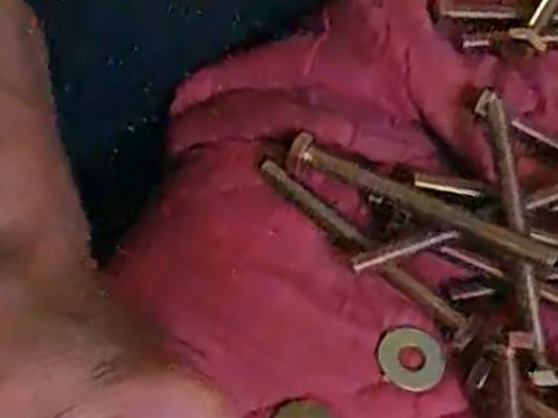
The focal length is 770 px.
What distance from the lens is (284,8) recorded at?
38.9cm

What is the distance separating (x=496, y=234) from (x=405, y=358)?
0.184 feet

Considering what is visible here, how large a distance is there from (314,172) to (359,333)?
0.216 ft

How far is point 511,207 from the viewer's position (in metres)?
0.293

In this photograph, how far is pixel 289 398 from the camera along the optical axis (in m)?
0.277

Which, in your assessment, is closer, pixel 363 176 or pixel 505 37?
pixel 363 176

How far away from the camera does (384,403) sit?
0.277 meters

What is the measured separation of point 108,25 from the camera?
17.14 inches

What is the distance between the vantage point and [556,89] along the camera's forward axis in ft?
1.118

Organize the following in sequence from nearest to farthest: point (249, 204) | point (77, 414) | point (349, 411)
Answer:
point (77, 414) < point (349, 411) < point (249, 204)

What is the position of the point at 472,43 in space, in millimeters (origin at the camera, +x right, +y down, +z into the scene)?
(85, -72, 345)

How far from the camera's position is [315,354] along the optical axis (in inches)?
11.29

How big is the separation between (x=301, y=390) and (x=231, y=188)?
89mm

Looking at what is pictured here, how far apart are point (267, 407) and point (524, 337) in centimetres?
9.4

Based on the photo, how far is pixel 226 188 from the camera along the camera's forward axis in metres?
0.318

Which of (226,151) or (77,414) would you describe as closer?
(77,414)

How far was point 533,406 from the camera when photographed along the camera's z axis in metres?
0.273

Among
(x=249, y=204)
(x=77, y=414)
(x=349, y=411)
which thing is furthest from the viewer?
(x=249, y=204)

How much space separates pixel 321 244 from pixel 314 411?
0.067 m

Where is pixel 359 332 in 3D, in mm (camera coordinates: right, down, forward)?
(31, 47, 290)

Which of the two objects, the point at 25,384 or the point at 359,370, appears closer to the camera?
the point at 25,384

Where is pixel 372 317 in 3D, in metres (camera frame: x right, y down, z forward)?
(0.036, 0.041, 0.293)

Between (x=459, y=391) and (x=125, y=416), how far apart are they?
0.149 meters
